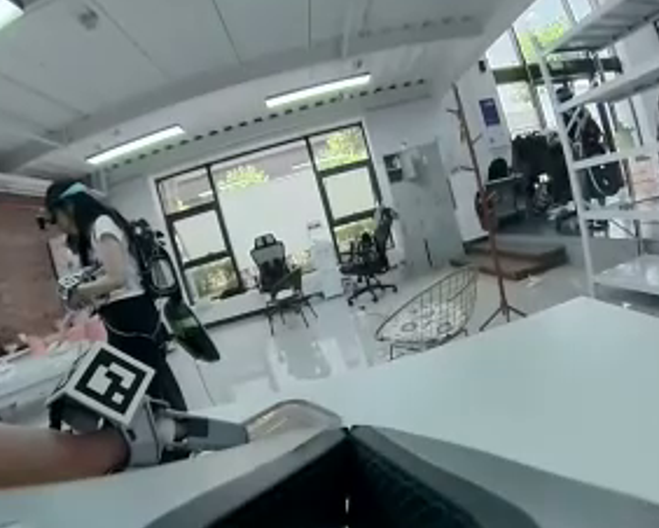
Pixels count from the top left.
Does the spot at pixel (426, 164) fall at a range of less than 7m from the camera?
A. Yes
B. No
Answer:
A. Yes
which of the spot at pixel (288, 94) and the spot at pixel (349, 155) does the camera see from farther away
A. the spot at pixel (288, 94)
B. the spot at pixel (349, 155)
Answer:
B. the spot at pixel (349, 155)
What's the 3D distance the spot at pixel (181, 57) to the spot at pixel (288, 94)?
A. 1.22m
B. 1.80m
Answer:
A. 1.22m
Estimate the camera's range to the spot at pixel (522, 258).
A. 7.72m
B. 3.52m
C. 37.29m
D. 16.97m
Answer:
B. 3.52m
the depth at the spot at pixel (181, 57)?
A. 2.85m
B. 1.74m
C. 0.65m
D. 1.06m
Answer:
A. 2.85m
